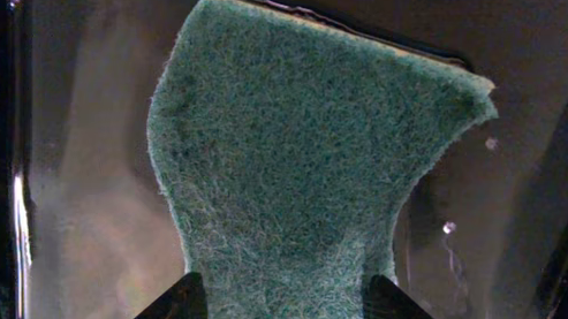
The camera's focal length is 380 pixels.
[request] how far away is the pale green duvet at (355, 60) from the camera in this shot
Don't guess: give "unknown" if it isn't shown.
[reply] unknown
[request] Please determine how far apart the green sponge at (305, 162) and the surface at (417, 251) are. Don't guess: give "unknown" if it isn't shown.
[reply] 4.7 cm.
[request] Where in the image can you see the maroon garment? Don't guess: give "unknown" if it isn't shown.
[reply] unknown
